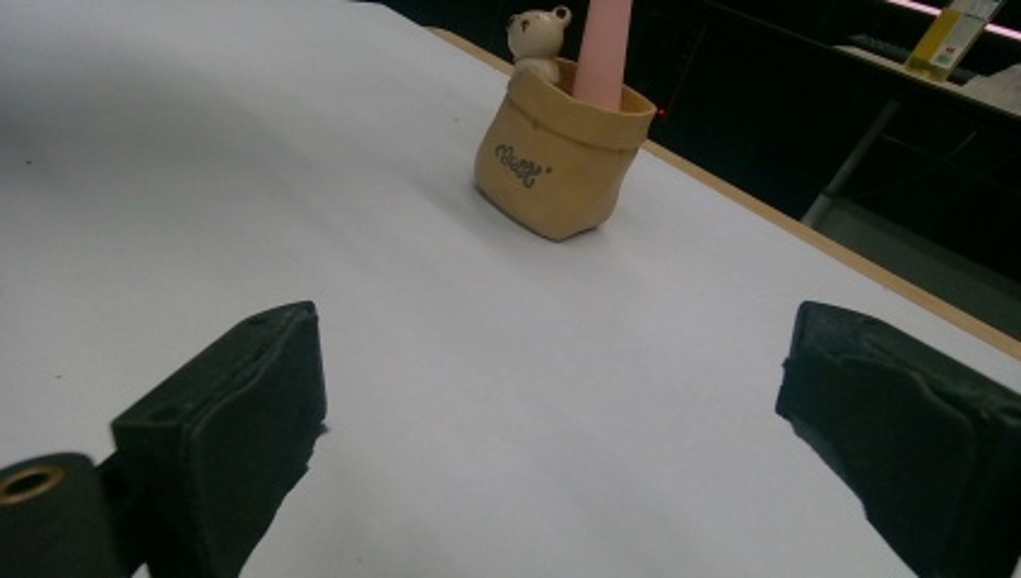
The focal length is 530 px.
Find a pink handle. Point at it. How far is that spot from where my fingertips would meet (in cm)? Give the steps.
Where the fingertips would meet: pixel (550, 319), depth ≈ 11.2 cm
Pink handle: pixel (610, 44), depth ≈ 26.9 cm
Ahead = object depth − fingertip depth = 26.9 − 11.2 = 15.7 cm
Right of the fingertips ≈ 4.3 cm
Down from the fingertips ≈ -13.2 cm
Distance = √(ahead² + right² + down²) = √(15.7² + 4.3² + (-13.2)²) = 21.0 cm
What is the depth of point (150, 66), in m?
0.332
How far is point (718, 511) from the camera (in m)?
0.177
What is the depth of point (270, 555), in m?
0.131
